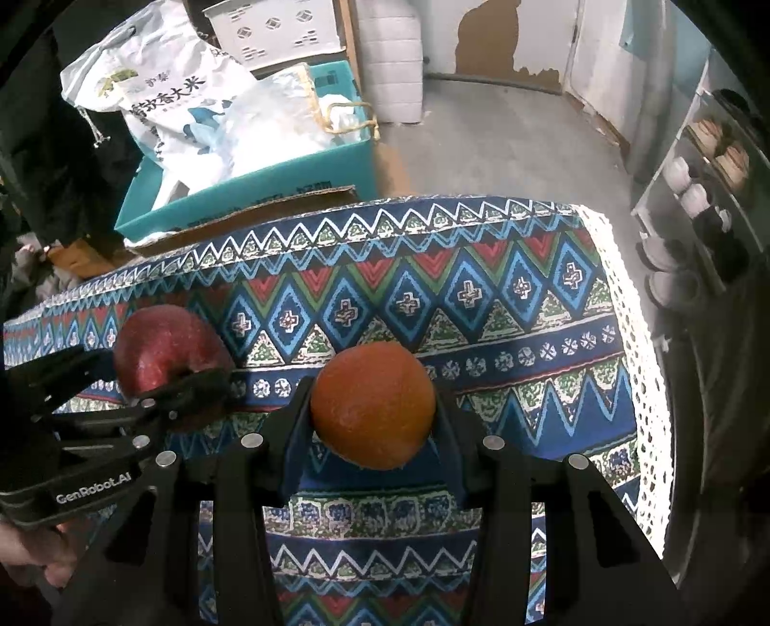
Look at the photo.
Operator: Quick check: width of the orange?
Robot: about 43 millimetres
Operator: Compare the orange with the apple: which one is closer to the camera?
Robot: the orange
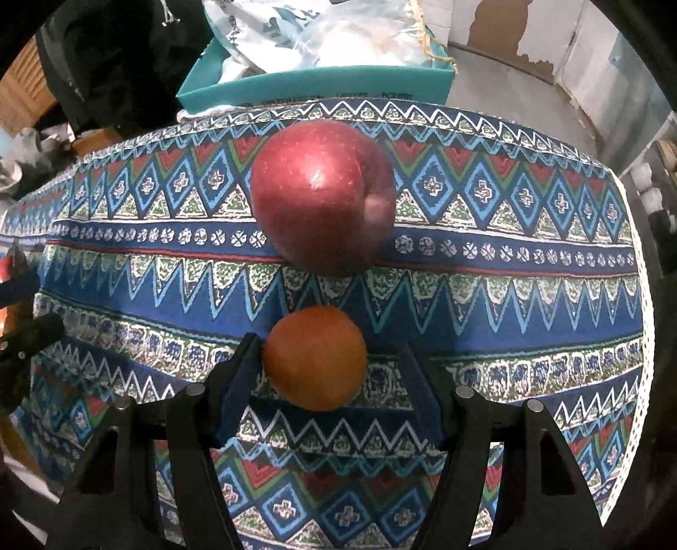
Operator: Compare the orange with the patterned tablecloth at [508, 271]: which one is closer to the camera?
Robot: the orange
